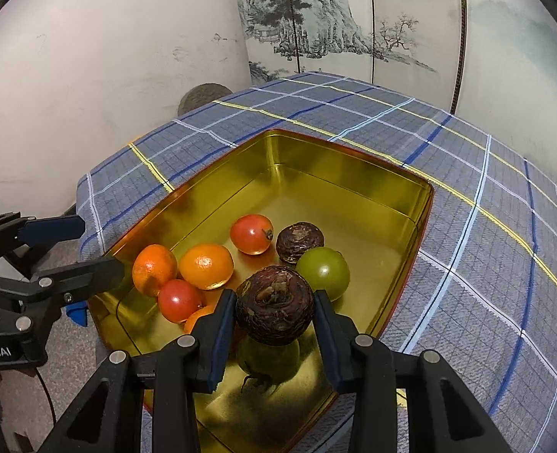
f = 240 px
In terms of depth, which comes first from the camera: the gold metal tray at pixel x=331, y=167 or the dark brown fruit at pixel x=274, y=305? Answer in a sentence.
The closer one is the dark brown fruit.

Does the camera see the green tomato at pixel x=268, y=358 from a shorter distance than the spot at x=159, y=212?
yes

distance the spot at x=288, y=158 and the gold metal tray at pixel x=331, y=167
(Unit: inches) Tell me briefly.
Roughly 2.0 inches.

Does the gap between the lens and the spot at x=450, y=256 exceed 4 inches?
yes

